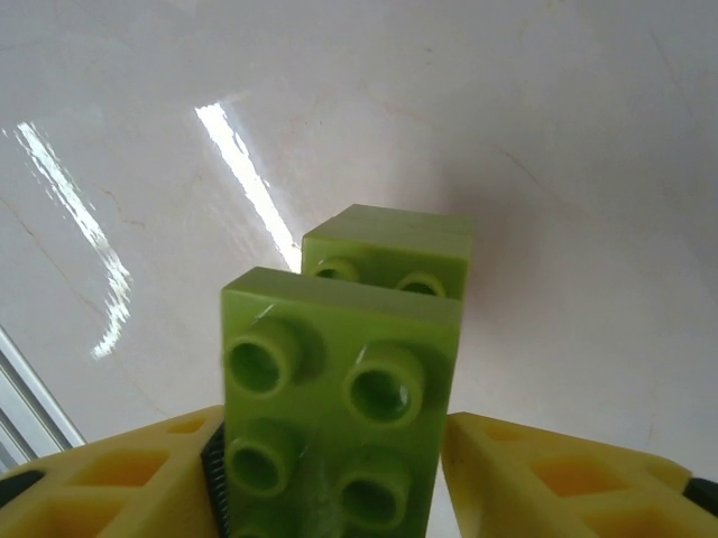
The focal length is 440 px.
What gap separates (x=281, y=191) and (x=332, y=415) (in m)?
0.113

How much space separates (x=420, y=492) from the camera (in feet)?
0.223

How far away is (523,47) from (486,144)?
2.9 cm

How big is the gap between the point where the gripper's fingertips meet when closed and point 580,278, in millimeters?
96

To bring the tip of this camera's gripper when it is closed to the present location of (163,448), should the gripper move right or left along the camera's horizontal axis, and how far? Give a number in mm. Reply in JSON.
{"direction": "left", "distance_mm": 33}

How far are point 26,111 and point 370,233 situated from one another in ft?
0.570

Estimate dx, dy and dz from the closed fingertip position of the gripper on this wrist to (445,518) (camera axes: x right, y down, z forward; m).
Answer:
(0.038, 0.076, 0.099)

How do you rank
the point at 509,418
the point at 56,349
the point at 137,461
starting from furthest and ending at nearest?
the point at 56,349, the point at 509,418, the point at 137,461

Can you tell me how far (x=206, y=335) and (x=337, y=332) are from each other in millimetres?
147

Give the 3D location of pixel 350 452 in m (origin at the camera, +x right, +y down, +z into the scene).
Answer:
(-0.001, 0.028, 0.067)

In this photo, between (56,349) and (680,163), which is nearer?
(680,163)

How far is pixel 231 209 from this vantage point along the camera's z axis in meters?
0.171

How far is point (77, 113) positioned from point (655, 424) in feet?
0.818

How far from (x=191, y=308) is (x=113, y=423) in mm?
90

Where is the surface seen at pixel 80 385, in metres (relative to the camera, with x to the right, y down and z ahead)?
(-0.142, 0.059, 0.223)

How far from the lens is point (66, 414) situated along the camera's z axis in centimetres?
23.3

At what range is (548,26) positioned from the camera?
0.128 metres

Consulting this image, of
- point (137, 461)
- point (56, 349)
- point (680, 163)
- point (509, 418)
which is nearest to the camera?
point (137, 461)

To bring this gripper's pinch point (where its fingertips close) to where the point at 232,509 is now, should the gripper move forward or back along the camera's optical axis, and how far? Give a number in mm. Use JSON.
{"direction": "back", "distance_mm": 20}

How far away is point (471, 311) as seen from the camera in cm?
16.0

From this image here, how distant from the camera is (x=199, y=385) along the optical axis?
0.204m

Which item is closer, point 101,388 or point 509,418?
point 509,418

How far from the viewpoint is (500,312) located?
0.158 m

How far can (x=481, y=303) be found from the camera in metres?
0.159

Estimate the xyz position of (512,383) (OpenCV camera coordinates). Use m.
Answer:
(0.058, 0.043, 0.165)

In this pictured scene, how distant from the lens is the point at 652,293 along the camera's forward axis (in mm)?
144
